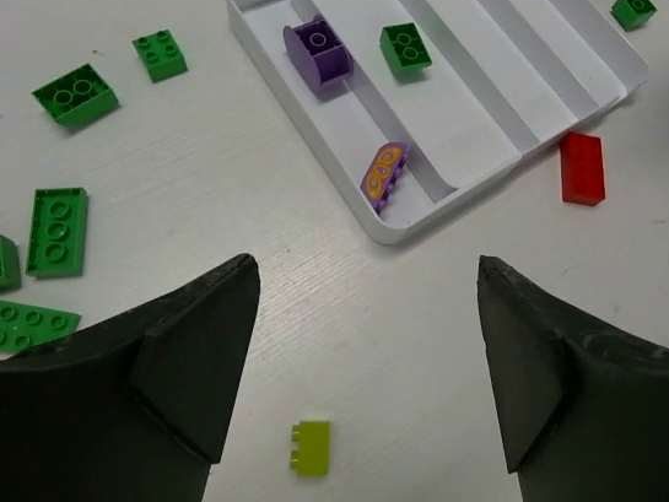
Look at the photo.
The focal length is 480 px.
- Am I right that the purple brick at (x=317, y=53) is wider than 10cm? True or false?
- False
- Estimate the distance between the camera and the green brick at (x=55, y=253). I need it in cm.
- Around 33.9cm
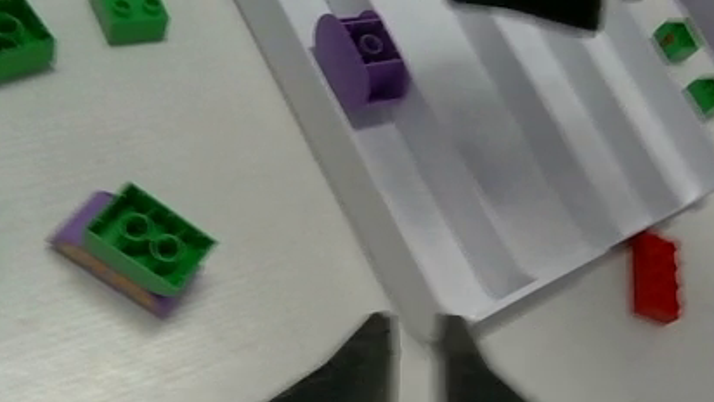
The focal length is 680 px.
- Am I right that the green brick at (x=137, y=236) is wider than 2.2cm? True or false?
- True
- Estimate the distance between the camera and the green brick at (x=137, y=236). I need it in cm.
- Around 31.1cm
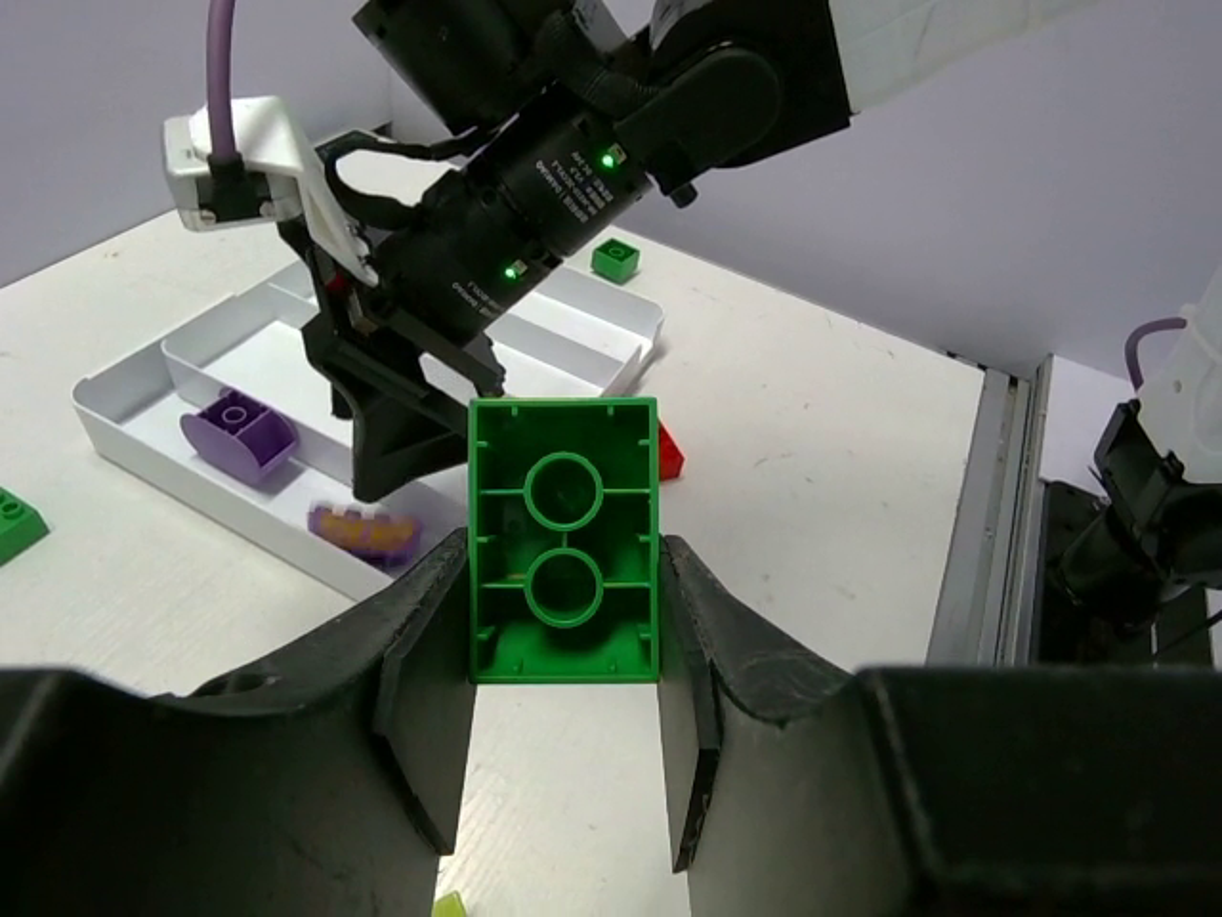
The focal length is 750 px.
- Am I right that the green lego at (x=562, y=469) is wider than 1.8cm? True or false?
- True
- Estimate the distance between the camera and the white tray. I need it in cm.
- Around 61.3cm
